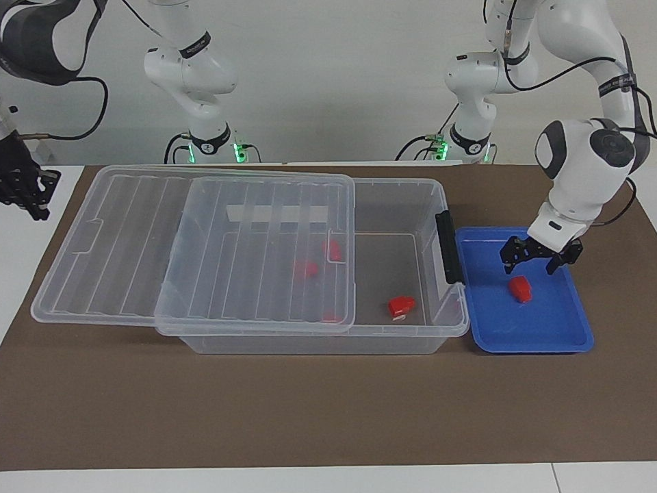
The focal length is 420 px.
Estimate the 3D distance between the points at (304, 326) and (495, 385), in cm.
43.3
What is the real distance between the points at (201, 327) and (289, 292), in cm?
16.7
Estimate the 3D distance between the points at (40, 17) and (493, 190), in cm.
106.0
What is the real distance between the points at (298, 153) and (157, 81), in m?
0.95
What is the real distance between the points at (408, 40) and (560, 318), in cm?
115.8
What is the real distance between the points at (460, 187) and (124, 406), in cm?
98.9
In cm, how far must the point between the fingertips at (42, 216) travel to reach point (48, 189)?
8.7
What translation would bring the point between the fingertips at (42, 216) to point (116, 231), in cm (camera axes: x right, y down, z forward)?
6.9, 2.4, 11.9
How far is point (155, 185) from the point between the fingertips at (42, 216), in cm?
24.0
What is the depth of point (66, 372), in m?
0.88
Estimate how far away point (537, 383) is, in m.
0.88
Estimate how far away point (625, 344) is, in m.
0.94
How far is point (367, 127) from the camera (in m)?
1.92
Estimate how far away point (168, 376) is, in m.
0.88
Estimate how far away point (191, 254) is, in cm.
85.0
